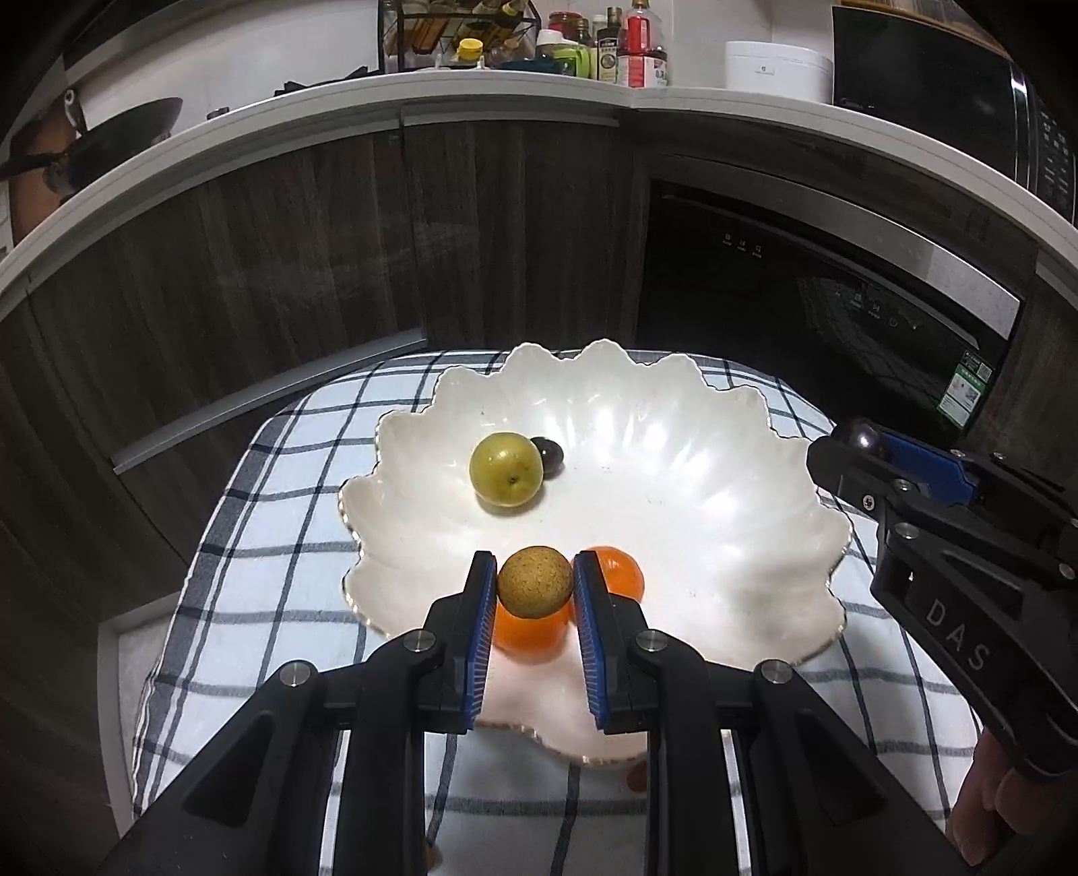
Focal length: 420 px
- right or left: where does the green fruit located at (506, 468) have to go to get to the white scalloped bowl located at (707, 472)? Answer in JSON.
- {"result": "right"}
- Answer farther or closer: relative to the camera, which way must the brown speckled fruit located at (535, 581) move to reach the small dark fruit located at (546, 453)? Answer in JSON.
- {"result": "farther"}
- With the gripper camera fixed, should the checked cloth located at (269, 539) be shifted right or left to centre it horizontally? Answer in JSON.
- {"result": "right"}
